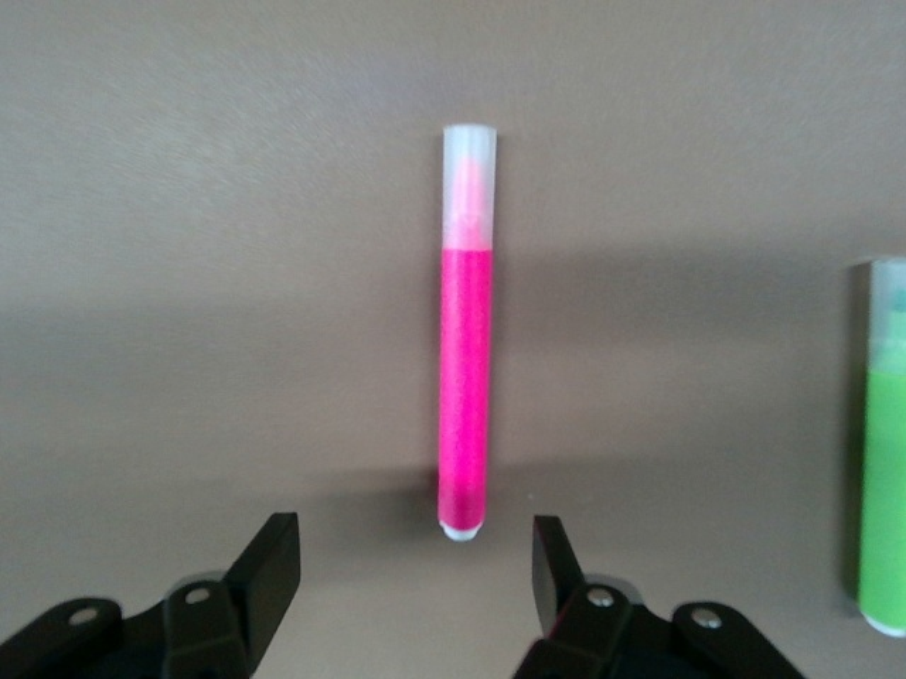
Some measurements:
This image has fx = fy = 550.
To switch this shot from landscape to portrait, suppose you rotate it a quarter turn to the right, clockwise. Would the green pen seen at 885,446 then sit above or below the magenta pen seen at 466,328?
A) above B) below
B)
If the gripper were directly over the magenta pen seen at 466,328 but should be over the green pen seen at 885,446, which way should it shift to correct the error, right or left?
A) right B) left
A)
